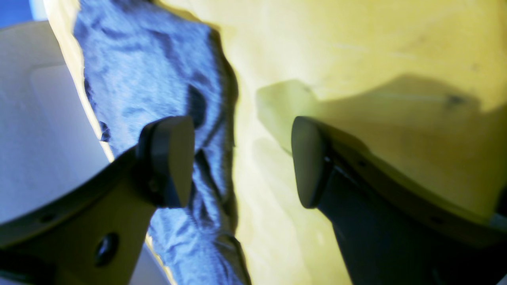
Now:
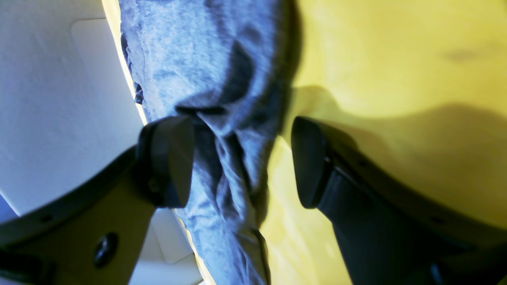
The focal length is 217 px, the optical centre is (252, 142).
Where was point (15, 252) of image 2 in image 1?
on the gripper
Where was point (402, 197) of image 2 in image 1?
on the gripper
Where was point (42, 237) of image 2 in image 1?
on the gripper
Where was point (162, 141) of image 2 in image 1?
on the gripper
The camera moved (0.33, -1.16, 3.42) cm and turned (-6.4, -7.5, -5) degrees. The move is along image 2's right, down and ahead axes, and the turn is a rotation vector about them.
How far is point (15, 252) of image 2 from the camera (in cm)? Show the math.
In image 1: it moves with the camera, so can't triangulate
Estimated depth ≈ 4.4 cm
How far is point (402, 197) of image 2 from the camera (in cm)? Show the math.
In image 1: it moves with the camera, so can't triangulate
Estimated depth ≈ 5.8 cm
